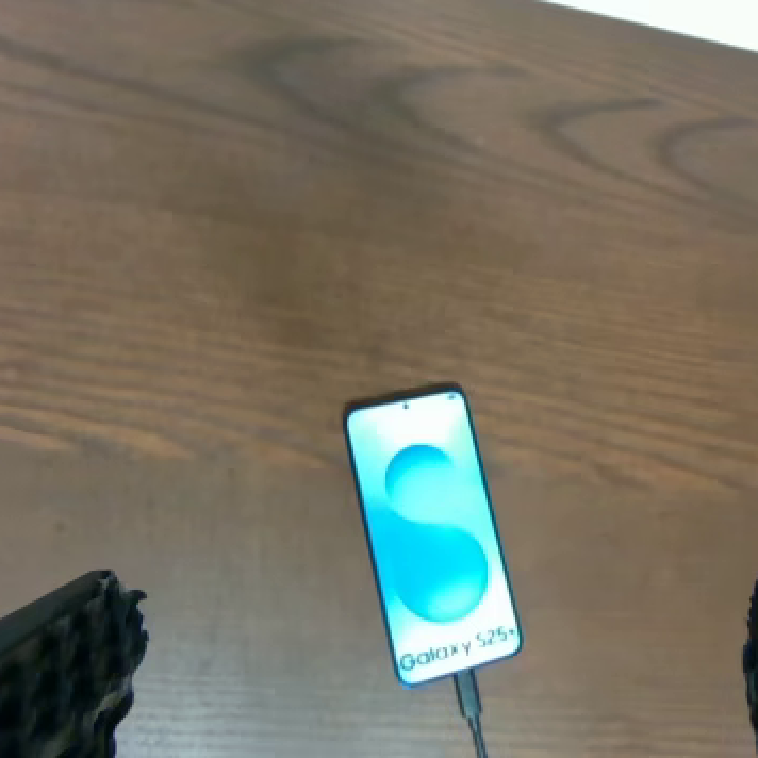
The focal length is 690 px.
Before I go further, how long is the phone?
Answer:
~160 mm
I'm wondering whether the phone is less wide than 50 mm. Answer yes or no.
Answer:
no
